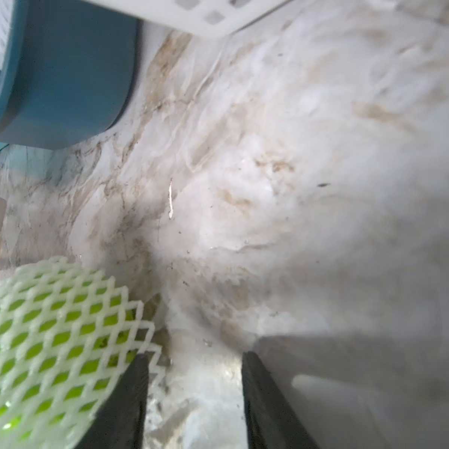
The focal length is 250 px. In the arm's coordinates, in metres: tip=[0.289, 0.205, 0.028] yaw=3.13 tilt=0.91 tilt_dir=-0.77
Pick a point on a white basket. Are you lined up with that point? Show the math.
White basket: at (211, 19)
Going straight down, the gripper lands at: (222, 354)
Error right in the picture ≈ 0.014 m (measured in the arm's xy plane; from this camera angle, the point appears left of the landing spot)
Error up in the picture ≈ 0.119 m
Picture right, in the arm's axes = (cos(yaw), sin(yaw)) = (cos(3.13), sin(3.13)) = (-1.000, 0.012)
Picture up, in the arm's axes = (-sin(yaw), cos(yaw)) = (-0.012, -1.000)
Move = error right × picture right + error up × picture up = 0.014 × (-1.000, 0.012) + 0.119 × (-0.012, -1.000) = (-0.015, -0.119) m
Goal = tip + move = (0.289, 0.205) + (-0.015, -0.119) = (0.274, 0.086) m
Distance to move = √((-0.015)² + (-0.119)²) = 0.120 m
Lined up (within 0.02 m)? 0.120 ≥ 0.02, so no
